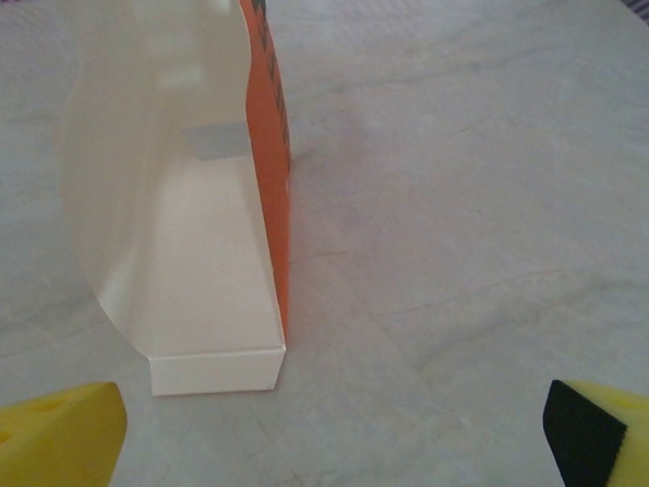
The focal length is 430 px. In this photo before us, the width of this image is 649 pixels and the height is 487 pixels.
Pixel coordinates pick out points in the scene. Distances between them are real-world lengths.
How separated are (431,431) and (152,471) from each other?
0.09 metres

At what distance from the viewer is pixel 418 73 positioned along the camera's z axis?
270 mm

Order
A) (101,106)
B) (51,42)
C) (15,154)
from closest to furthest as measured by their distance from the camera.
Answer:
(15,154) → (101,106) → (51,42)

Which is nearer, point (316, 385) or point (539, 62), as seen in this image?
point (316, 385)

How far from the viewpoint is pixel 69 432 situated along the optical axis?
76 mm

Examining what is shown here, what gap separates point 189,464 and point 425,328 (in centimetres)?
9.6

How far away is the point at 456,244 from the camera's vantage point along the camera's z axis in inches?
7.42

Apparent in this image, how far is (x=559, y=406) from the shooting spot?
88 millimetres

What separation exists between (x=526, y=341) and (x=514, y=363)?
0.01 metres

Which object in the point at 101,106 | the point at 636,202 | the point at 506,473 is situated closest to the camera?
the point at 506,473

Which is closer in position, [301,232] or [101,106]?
[301,232]

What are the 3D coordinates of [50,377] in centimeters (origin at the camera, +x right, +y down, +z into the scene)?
(-10.5, 5.1, 16.3)

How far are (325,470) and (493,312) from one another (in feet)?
0.28

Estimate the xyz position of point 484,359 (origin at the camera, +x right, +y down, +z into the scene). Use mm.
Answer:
(59, 43, 156)

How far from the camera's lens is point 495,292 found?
0.17 m

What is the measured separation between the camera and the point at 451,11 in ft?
1.04

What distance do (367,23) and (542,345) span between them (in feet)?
0.84

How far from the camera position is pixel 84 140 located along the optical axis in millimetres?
251

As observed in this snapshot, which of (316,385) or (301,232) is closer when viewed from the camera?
(316,385)

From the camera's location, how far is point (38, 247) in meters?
0.20

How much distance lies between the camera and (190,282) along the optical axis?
18.4cm

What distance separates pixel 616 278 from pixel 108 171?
250 mm

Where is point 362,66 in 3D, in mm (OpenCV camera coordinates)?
(25, -116, 279)
